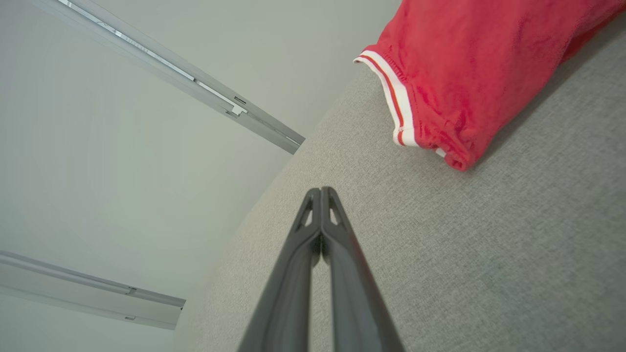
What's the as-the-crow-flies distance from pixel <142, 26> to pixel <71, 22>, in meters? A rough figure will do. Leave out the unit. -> 0.15
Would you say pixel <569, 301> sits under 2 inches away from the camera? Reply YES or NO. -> NO.
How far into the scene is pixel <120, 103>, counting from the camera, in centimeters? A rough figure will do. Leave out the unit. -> 60
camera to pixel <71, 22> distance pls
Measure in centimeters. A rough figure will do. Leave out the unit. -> 49
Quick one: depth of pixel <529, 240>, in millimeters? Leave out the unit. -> 123
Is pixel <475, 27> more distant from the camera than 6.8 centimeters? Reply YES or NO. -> YES.
